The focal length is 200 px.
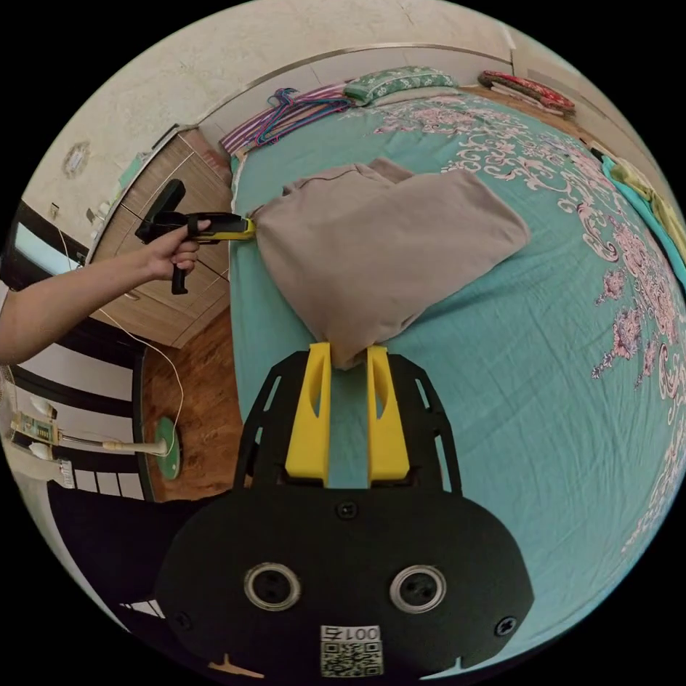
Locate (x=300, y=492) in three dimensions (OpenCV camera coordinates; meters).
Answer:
(-0.012, 0.041, 0.047)

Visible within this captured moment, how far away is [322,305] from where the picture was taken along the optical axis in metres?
0.168

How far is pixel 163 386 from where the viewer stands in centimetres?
117.3

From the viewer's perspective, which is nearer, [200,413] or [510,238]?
[510,238]

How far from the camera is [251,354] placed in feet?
0.723

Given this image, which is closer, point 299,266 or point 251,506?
point 251,506

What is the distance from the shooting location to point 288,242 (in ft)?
0.678

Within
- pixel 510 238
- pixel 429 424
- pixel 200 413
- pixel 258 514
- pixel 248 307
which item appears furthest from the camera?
pixel 200 413

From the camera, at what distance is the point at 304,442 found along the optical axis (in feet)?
0.217

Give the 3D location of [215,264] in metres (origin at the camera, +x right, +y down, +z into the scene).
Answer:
(-0.612, -0.381, 0.835)

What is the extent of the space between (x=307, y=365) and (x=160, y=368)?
1879 mm

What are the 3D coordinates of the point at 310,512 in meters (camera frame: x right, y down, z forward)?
(-0.008, 0.044, 0.042)

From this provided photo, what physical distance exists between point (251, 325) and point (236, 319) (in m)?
0.038

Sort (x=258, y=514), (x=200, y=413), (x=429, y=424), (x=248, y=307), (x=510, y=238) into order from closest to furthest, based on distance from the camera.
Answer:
(x=258, y=514), (x=429, y=424), (x=510, y=238), (x=248, y=307), (x=200, y=413)

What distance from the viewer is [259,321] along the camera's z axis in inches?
9.14

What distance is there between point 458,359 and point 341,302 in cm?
10.2

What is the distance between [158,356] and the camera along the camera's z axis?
1.330 meters

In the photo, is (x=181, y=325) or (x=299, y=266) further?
(x=181, y=325)

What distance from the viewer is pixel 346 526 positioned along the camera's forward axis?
39mm

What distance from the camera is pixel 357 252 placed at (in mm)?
162

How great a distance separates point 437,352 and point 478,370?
36 mm

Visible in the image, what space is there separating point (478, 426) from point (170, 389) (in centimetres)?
168.5

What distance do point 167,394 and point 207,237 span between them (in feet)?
4.852
